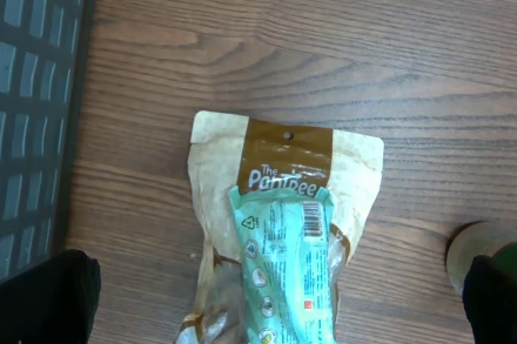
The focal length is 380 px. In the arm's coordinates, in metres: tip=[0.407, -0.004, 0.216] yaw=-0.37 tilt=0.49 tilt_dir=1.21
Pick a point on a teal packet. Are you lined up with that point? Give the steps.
Teal packet: pixel (282, 255)
Where the gripper would land: (277, 194)
Gap right in the image: about 0.004 m
Gap up in the image: about -0.040 m
Image right, in the arm's axes = (cos(yaw), sin(yaw)) = (cos(-0.37), sin(-0.37)) = (0.932, -0.362)
Image up, in the arm's axes = (-sin(yaw), cos(yaw)) = (0.362, 0.932)
Move = gap right * image right + gap up * image up = 0.004 * (0.932, -0.362) + (-0.040) * (0.362, 0.932) = (-0.011, -0.039) m
Goal = tip + move = (0.407, -0.004) + (-0.011, -0.039) = (0.396, -0.043) m
Distance to move = sqrt((-0.011)^2 + (-0.039)^2) = 0.041 m
Lined up (within 0.02 m)? 0.041 >= 0.02, so no
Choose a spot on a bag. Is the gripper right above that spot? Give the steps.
Bag: pixel (288, 161)
Where the gripper would land: (277, 194)
Gap right in the image: about 0.008 m
Gap up in the image: about 0.024 m
Image right, in the arm's axes = (cos(yaw), sin(yaw)) = (cos(-0.37), sin(-0.37)) = (0.932, -0.362)
Image up, in the arm's axes = (-sin(yaw), cos(yaw)) = (0.362, 0.932)
Move = gap right * image right + gap up * image up = 0.008 * (0.932, -0.362) + 0.024 * (0.362, 0.932) = (0.016, 0.019) m
Goal = tip + move = (0.407, -0.004) + (0.016, 0.019) = (0.423, 0.015) m
Distance to move = sqrt(0.016^2 + 0.019^2) = 0.025 m
Lined up (within 0.02 m)? 0.025 >= 0.02, so no
